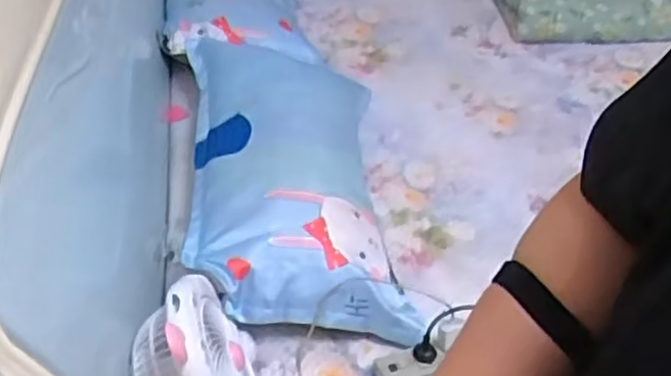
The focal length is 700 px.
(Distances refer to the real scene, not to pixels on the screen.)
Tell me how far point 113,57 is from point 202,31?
0.708 ft

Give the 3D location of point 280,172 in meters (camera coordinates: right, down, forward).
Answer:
(-0.099, -0.029, 1.269)

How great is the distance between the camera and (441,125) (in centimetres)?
159.3

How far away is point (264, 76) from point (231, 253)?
52.3cm

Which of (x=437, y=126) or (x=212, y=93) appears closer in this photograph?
(x=212, y=93)

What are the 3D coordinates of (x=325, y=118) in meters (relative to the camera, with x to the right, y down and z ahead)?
(-0.021, -0.150, 1.504)

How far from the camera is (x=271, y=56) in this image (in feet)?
5.247

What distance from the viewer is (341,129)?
149.9 cm

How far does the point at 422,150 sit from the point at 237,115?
16.52 inches

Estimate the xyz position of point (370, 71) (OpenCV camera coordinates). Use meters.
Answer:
(0.090, -0.298, 1.787)

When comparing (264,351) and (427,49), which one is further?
(427,49)

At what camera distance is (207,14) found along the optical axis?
1.745 metres

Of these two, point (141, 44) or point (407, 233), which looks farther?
point (141, 44)

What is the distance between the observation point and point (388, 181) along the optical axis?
4.738ft

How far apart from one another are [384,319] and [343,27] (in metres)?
1.015

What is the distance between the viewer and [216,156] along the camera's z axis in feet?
4.400

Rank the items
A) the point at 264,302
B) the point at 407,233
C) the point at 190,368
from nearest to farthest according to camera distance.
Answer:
the point at 190,368, the point at 264,302, the point at 407,233

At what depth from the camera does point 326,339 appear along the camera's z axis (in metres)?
1.170

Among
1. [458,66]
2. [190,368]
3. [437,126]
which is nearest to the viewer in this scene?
[190,368]

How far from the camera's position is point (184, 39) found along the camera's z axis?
5.377 ft

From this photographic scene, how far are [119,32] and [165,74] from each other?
14.0cm

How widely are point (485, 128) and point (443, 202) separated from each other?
0.256 metres

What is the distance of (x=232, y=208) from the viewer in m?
1.176
